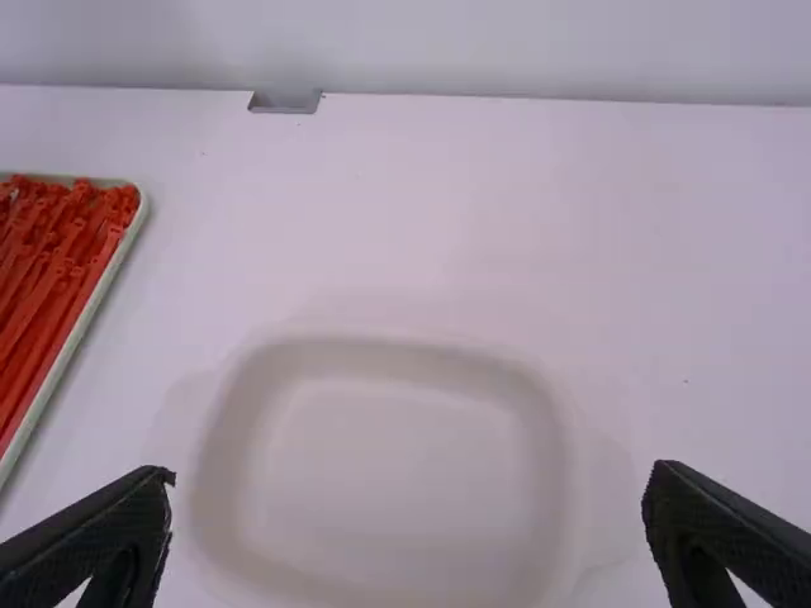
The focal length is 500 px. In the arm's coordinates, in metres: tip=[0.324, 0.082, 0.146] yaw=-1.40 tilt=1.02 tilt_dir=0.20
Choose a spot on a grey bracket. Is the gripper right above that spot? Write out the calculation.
Grey bracket: at (285, 103)
Spot straight below the gripper: (433, 573)
Gap right in the image ≈ -0.124 m
Gap up in the image ≈ 0.389 m
Image right, in the arm's axes = (cos(yaw), sin(yaw)) = (cos(-1.40), sin(-1.40)) = (0.170, -0.985)
Image up, in the arm's axes = (-sin(yaw), cos(yaw)) = (0.985, 0.170)
Move = gap right × image right + gap up × image up = -0.124 × (0.170, -0.985) + 0.389 × (0.985, 0.170) = (0.362, 0.188) m
Goal = tip + move = (0.324, 0.082) + (0.362, 0.188) = (0.686, 0.270) m
Distance to move = √(0.362² + 0.188²) = 0.408 m
Lined up (within 0.02 m)? 0.408 ≥ 0.02, so no
